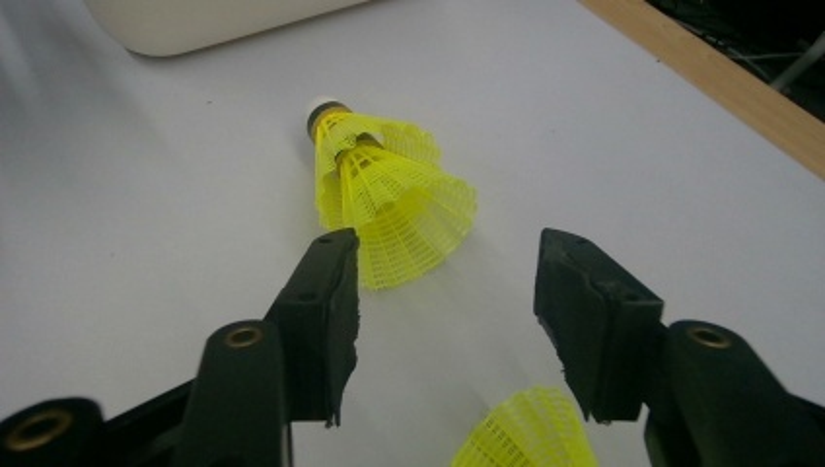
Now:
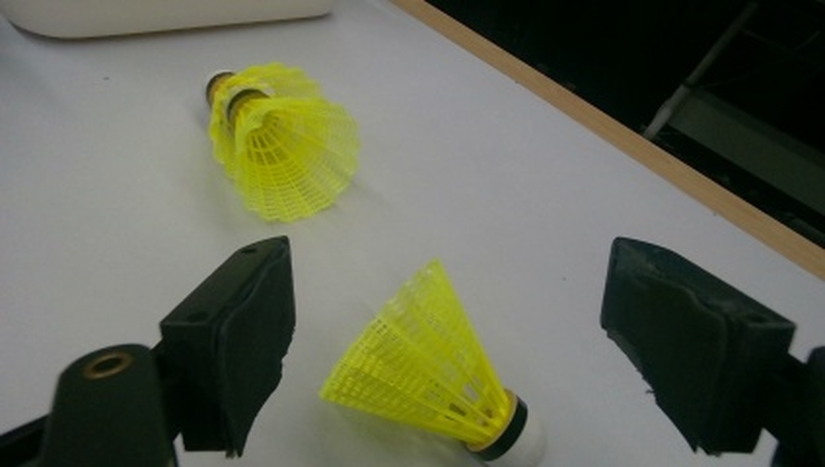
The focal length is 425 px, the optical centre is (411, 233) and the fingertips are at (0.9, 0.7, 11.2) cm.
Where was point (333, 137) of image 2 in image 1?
[446, 193]
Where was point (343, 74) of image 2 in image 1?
[451, 71]
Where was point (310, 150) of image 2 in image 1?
[419, 202]
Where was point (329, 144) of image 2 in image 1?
[441, 199]
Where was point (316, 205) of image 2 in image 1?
[424, 264]
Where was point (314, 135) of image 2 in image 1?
[424, 187]
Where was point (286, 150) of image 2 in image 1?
[393, 199]
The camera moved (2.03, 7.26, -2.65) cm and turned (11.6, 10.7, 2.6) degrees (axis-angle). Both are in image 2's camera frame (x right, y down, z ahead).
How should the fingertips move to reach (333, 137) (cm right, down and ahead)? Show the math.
Match in image 1: (446, 193)
Lens distortion: small
Corrected for the turn = (446, 193) rotated by (-11.6, -10.7, -2.6) degrees = (366, 280)
Parallax in y = 280 - 137 = 143 px
Pixels from centre = 280 - 233 = 47 px
Depth = (focal length · move down - pixels from centre · move ahead) / parallax = (425 · 7.26 - 47 · (-2.65)) / 143 = (3085.5 - (-124.55)) / 143 = 3210.05 / 143 = 22.4 cm
Right of the camera = (x - centre x) · depth / focal length = (333 - 411) · 22.4 / 425 = -4.1 cm
Down from the camera = (y - centre y) · depth / focal length = (137 - 233) · 22.4 / 425 = -5.1 cm
From the fingertips = (right, down, depth) - fingertips = (-4.1, -5.1, 22.4) - (0.9, 0.7, 11.2) = (-5.0, -5.8, 11.2) cm
Would the fingertips close on that exact spot? no
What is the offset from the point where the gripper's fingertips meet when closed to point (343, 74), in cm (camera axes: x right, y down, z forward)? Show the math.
Match in image 1: (451, 71)
Lens distortion: small
Corrected for the turn = (451, 71) rotated by (-11.6, -10.7, -2.6) degrees = (366, 164)
Parallax in y = 164 - 74 = 90 px
Pixels from centre = 164 - 233 = -69 px
Depth = (focal length · move down - pixels from centre · move ahead) / parallax = (425 · 7.26 - (-69) · (-2.65)) / 90 = (3085.5 - 182.85) / 90 = 2902.65 / 90 = 32.3 cm
Right of the camera = (x - centre x) · depth / focal length = (343 - 411) · 32.3 / 425 = -5.2 cm
Down from the camera = (y - centre y) · depth / focal length = (74 - 233) · 32.3 / 425 = -12.1 cm
From the fingertips = (right, down, depth) - fingertips = (-5.2, -12.1, 32.3) - (0.9, 0.7, 11.2) = (-6.1, -12.8, 21.1) cm
Would the fingertips close on that exact spot? no
